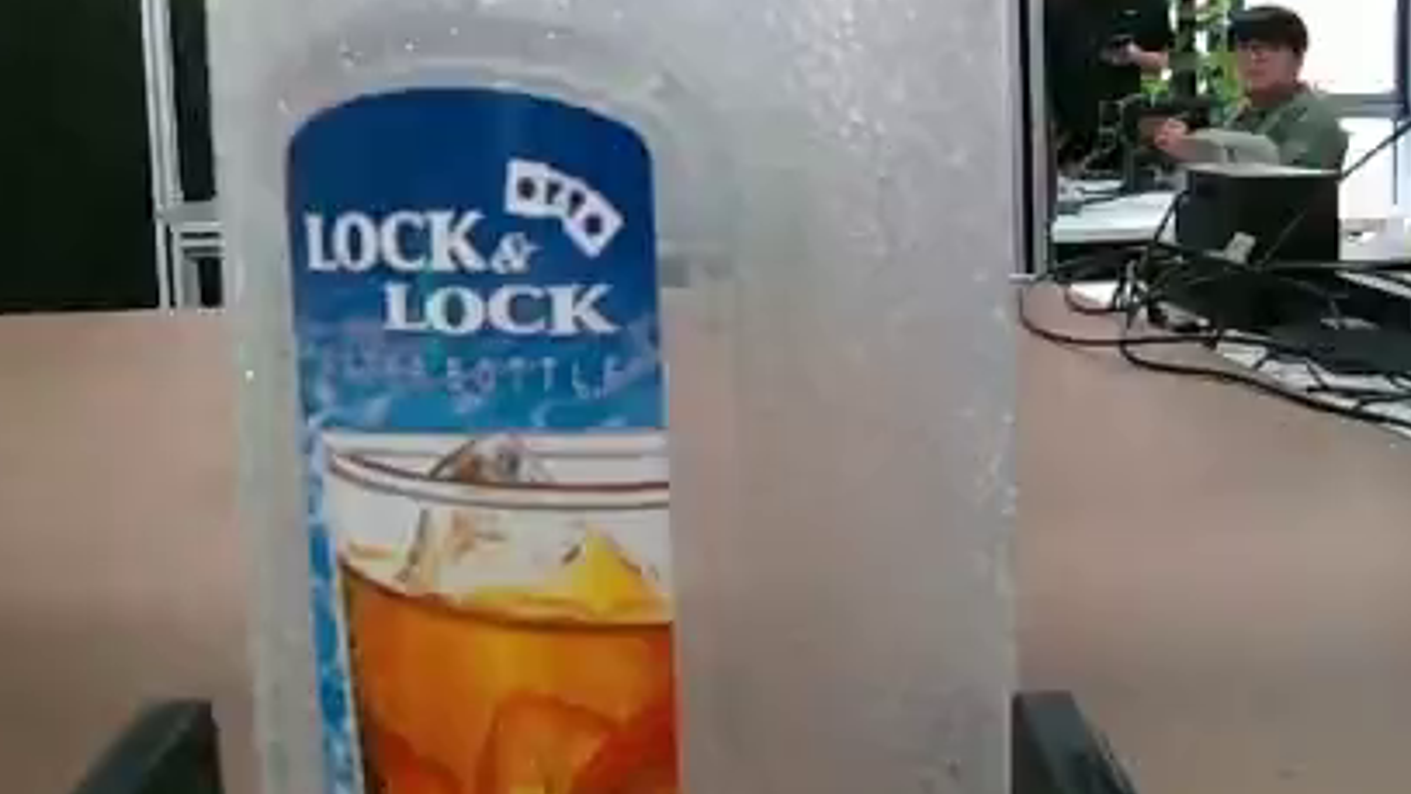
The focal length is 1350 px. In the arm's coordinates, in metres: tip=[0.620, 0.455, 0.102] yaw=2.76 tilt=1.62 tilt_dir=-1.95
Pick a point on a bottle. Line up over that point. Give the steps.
Bottle: at (625, 91)
Spot straight below the gripper: below the picture
Error right in the picture ≈ 0.004 m
Error up in the picture ≈ -0.035 m, ignoring height (the point only appears above the landing spot because of the viewpoint)
Picture right, in the arm's axes = (cos(yaw), sin(yaw)) = (cos(2.76), sin(2.76)) = (-0.928, 0.372)
Picture up, in the arm's axes = (-sin(yaw), cos(yaw)) = (-0.372, -0.928)
Move = error right × picture right + error up × picture up = 0.004 × (-0.928, 0.372) + (-0.035) × (-0.372, -0.928) = (0.009, 0.034) m
Goal = tip + move = (0.620, 0.455) + (0.009, 0.034) = (0.629, 0.489) m
Distance to move = √(0.009² + 0.034²) = 0.035 m
Lined up before moving (within 0.02 m)? 0.035 ≥ 0.02, so no
